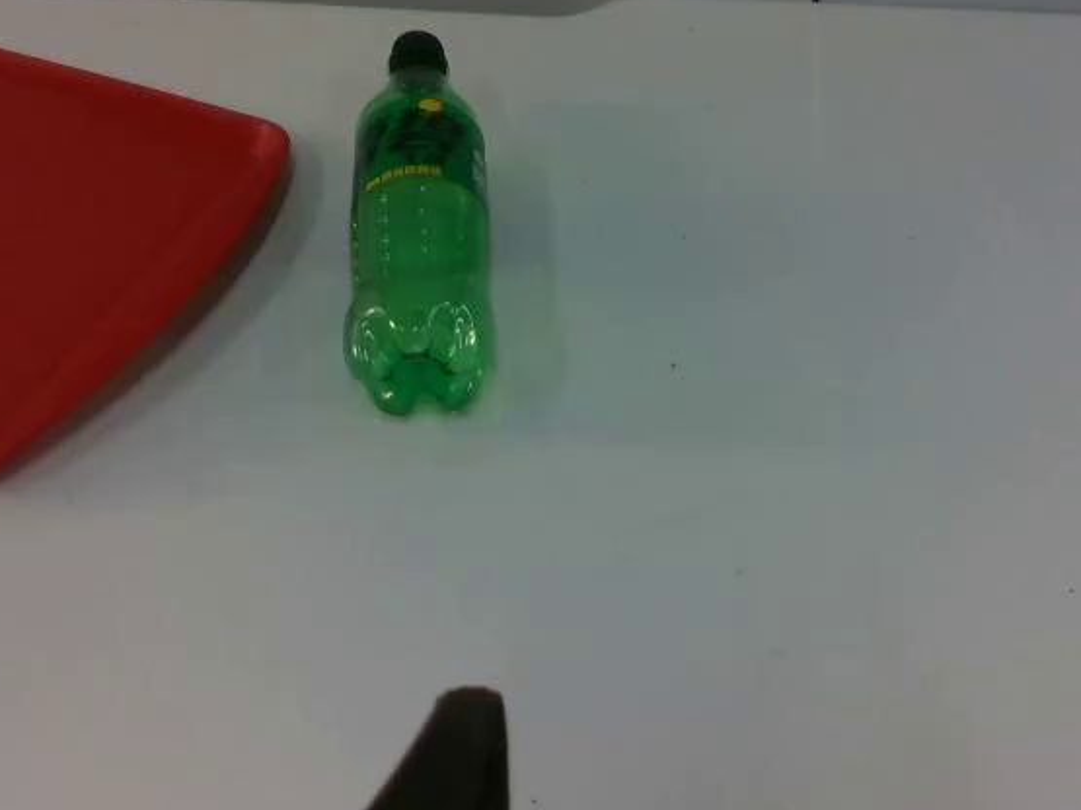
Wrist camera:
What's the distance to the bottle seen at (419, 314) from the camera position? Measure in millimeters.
The bottle seen at (419, 314) lies at roughly 479 mm from the camera.

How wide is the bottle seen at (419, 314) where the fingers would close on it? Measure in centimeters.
The real width of the bottle seen at (419, 314) is roughly 6.0 cm.

